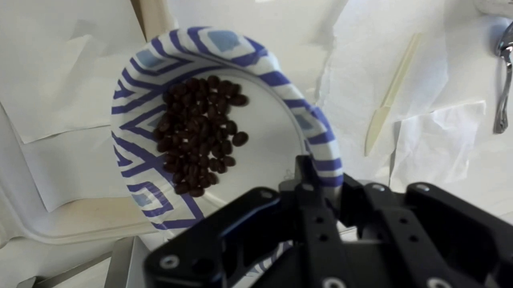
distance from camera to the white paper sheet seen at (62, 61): 23.5 cm
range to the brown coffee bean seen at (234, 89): 17.9 cm
